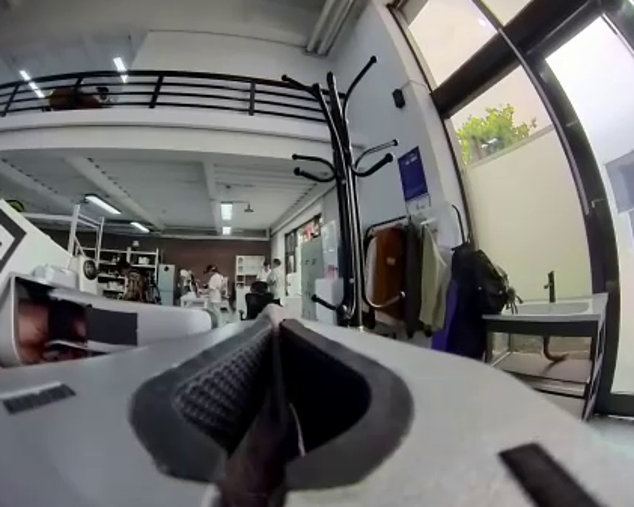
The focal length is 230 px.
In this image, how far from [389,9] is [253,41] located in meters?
2.19

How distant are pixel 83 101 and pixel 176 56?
5.041ft

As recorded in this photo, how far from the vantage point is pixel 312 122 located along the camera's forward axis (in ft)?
9.12

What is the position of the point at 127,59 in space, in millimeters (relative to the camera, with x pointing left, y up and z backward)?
(3838, 3930, -2588)

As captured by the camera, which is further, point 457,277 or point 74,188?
point 74,188

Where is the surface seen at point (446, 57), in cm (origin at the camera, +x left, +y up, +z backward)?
(-143.8, 189.0, -170.5)

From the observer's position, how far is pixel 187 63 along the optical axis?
86.02 inches

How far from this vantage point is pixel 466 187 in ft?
6.01

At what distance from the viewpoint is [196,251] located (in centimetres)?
547.4

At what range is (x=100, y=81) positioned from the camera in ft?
5.51

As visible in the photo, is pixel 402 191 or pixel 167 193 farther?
pixel 167 193

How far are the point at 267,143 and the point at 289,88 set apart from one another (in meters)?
1.20

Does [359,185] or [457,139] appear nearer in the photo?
[457,139]

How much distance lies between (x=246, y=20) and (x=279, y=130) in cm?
257.4

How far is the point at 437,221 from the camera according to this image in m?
1.62

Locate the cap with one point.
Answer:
[246,479]

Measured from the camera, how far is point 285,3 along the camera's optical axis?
2.59 meters

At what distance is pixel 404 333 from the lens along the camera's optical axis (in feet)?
6.85
